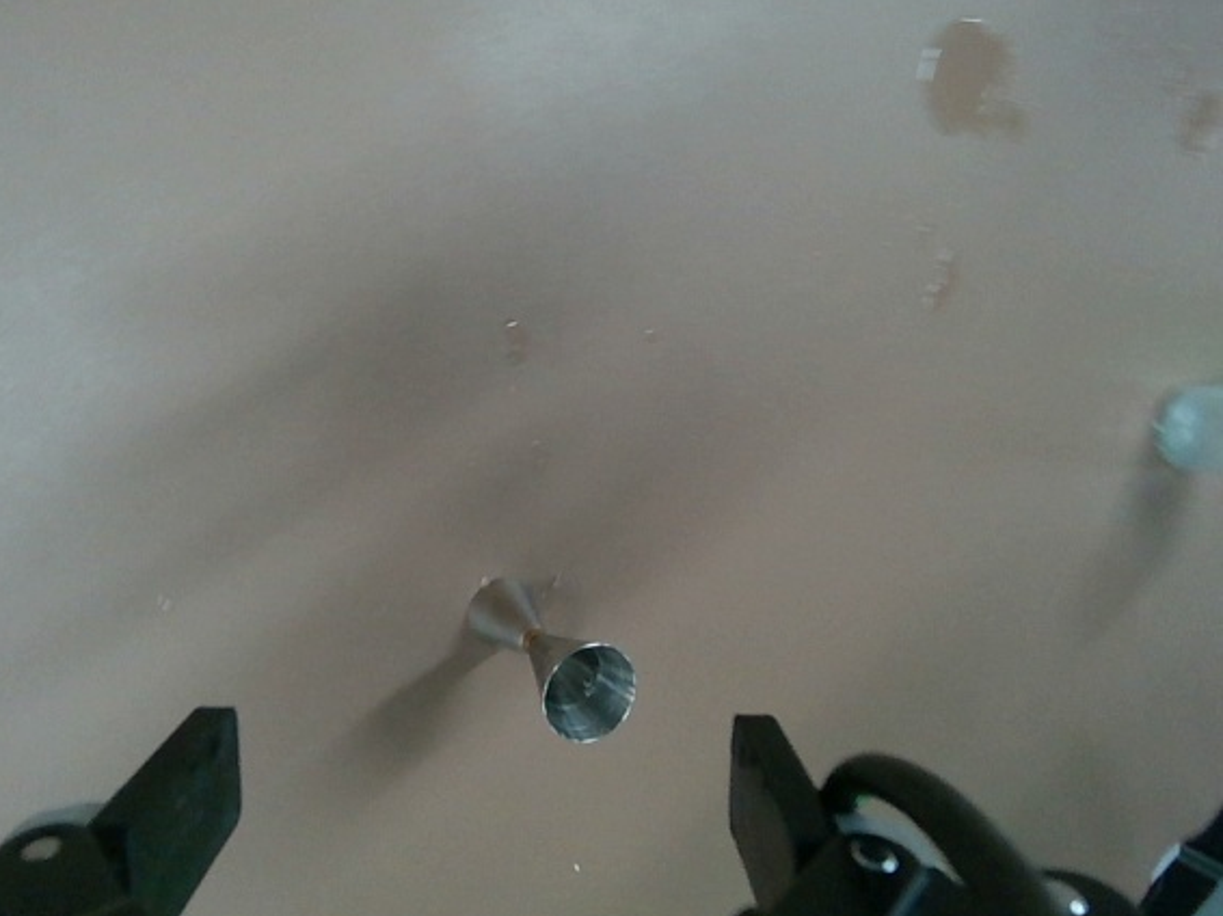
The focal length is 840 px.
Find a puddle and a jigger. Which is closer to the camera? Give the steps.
Puddle: pixel (966, 78), depth ~ 58.3 cm
Jigger: pixel (558, 664), depth ~ 37.6 cm
Compare the depths: 37.6 < 58.3
Closer to the camera: jigger
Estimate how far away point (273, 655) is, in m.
0.440
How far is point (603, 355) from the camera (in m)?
0.496
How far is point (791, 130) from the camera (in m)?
0.529
